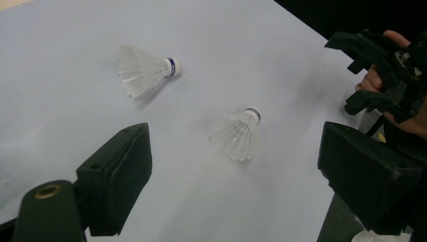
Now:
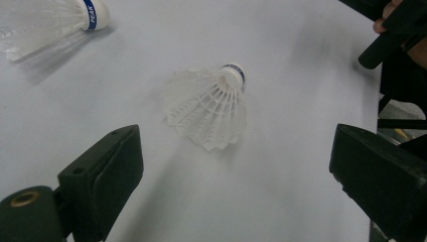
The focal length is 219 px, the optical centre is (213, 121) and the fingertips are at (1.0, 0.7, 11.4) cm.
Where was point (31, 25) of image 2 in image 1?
[140, 75]
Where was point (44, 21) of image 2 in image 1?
[147, 73]
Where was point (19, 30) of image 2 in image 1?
[134, 77]
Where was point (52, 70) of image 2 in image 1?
[149, 101]
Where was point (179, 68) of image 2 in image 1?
[220, 104]
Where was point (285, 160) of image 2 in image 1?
[279, 172]
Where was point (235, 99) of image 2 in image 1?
[252, 130]
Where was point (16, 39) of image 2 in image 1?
[133, 83]
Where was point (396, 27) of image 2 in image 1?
[356, 103]
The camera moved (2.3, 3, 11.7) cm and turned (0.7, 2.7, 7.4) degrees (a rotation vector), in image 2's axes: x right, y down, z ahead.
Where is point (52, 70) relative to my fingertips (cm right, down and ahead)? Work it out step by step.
Same point in image 1: (149, 101)
Lens distortion: small
Without the rotation = (149, 101) rotated by (-0.7, -2.7, -7.4) degrees = (136, 113)
Shift in x = 136 − 52 = 84 px
Pixels from centre = 136 − 213 = -77 px
Depth = (focal length × move right − pixels from centre × move ahead) / shift = (219 × 2.3 − (-77) × 11.7) / 84 = (503.7 − (-900.9)) / 84 = 1404.6 / 84 = 16.7 cm
Right of the camera = (x − centre x) × depth / focal length = (52 − 213) × 16.7 / 219 = -12.3 cm
Down from the camera = (y − centre y) × depth / focal length = (70 − 121) × 16.7 / 219 = -3.9 cm
From the fingertips = (right, down, depth) − fingertips = (-12.3, -3.9, 16.7) − (1.0, 0.7, 11.4) = (-13.3, -4.6, 5.3) cm
If I closed now, would that point be between the fingertips? no
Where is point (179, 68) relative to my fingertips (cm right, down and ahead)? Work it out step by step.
Same point in image 1: (220, 104)
Lens distortion: small
Without the rotation = (220, 104) rotated by (-0.7, -2.7, -7.4) degrees = (208, 107)
Shift in y = 107 − 68 = 39 px
Pixels from centre = 107 − 121 = -14 px
Depth = (focal length × move down − pixels from centre × move ahead) / shift = (219 × 3 − (-14) × 11.7) / 39 = (657 − (-163.8)) / 39 = 820.8 / 39 = 21.0 cm
Right of the camera = (x − centre x) × depth / focal length = (179 − 213) × 21.0 / 219 = -3.3 cm
Down from the camera = (y − centre y) × depth / focal length = (68 − 121) × 21.0 / 219 = -5.1 cm
From the fingertips = (right, down, depth) − fingertips = (-3.3, -5.1, 21.0) − (1.0, 0.7, 11.4) = (-4.3, -5.8, 9.6) cm
If I closed now, would that point be between the fingertips? no
